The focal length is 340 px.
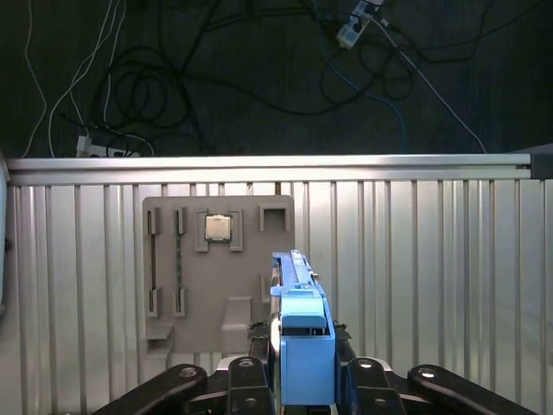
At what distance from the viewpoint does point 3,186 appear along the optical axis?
43.3 cm

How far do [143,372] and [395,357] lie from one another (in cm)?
36.0

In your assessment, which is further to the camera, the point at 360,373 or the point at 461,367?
the point at 461,367

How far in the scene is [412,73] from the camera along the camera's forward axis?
51.77 inches

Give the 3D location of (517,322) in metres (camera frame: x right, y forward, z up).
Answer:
(0.359, 0.505, -0.166)

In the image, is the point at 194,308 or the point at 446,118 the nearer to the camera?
the point at 194,308

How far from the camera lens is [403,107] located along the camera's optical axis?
4.318ft

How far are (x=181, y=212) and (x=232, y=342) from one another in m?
0.186

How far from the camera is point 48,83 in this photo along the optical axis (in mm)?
1257

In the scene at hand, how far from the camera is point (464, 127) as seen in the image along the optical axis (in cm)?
132.7

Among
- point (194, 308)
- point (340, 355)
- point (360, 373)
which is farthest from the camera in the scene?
point (194, 308)

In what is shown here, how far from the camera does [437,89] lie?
132.0cm

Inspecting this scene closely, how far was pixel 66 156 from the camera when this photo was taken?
4.147 feet

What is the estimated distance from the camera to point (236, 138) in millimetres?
1284

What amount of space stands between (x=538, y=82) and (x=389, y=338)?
139.3 centimetres

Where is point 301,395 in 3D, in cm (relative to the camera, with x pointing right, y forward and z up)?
(0.9, 12.7, -6.8)

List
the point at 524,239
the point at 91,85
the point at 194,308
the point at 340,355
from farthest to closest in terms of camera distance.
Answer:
the point at 91,85 → the point at 524,239 → the point at 194,308 → the point at 340,355

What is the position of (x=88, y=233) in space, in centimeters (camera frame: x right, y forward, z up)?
(-26.0, 46.9, -2.9)

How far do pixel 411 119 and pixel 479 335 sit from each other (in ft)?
3.295

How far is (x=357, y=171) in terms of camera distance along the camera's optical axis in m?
0.488

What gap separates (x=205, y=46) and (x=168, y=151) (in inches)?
16.45

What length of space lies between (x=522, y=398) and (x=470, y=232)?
0.262m
